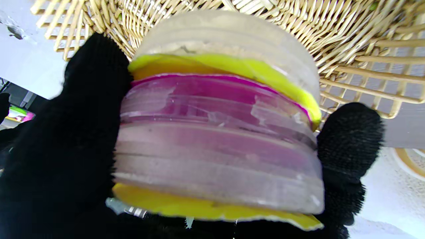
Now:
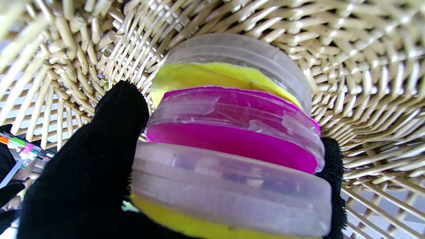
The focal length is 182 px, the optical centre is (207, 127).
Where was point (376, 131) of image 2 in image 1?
[324, 32]
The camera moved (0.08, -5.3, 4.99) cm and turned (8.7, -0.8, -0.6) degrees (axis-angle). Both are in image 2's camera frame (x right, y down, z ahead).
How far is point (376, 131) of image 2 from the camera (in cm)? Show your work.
Match in image 1: (324, 32)
Lens distortion: small
Without the rotation = (324, 32) rotated by (-8.7, 0.8, 0.6) degrees = (321, 65)
Shift in y = 65 - 131 = -66 px
Pixels from centre = 65 - 127 = -62 px
Depth = (focal length · move down - pixels from centre · move ahead) / shift = (182 · (-5.3) - (-62) · 4.99) / (-66) = (-964.6 - (-309.38)) / (-66) = -655.22 / (-66) = 9.9 cm
